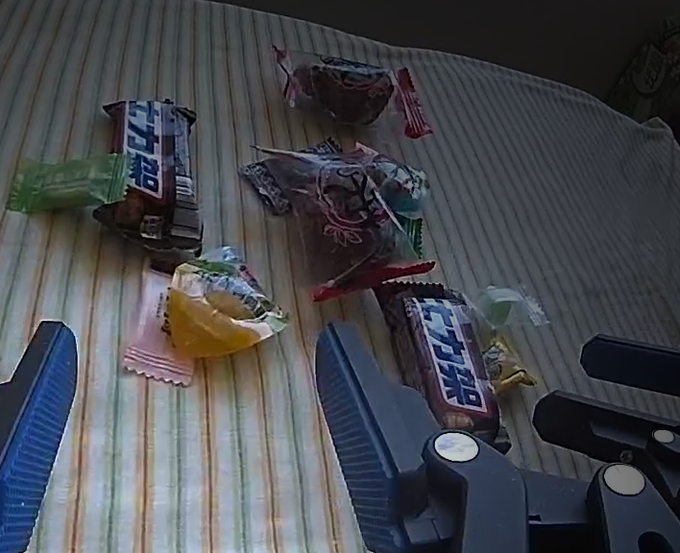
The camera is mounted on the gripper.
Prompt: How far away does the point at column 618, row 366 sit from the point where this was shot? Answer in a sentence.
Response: Relative to the camera, the point at column 618, row 366 sits at a depth of 22.8 centimeters.

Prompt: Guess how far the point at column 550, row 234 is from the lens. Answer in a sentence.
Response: In camera coordinates, the point at column 550, row 234 has a depth of 32.3 centimeters.

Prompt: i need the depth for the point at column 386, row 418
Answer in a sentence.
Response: The depth of the point at column 386, row 418 is 9.1 centimeters.

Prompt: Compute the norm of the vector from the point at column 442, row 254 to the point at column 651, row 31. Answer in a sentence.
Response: Going straight from the point at column 442, row 254 to the point at column 651, row 31 covers 91.7 centimeters.

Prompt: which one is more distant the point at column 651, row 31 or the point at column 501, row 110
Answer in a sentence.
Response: Between the point at column 651, row 31 and the point at column 501, row 110, the object deeper in the scene is the point at column 651, row 31.

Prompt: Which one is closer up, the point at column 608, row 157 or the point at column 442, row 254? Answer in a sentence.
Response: Comparing the point at column 608, row 157 with the point at column 442, row 254, the nearer to the camera is the point at column 442, row 254.

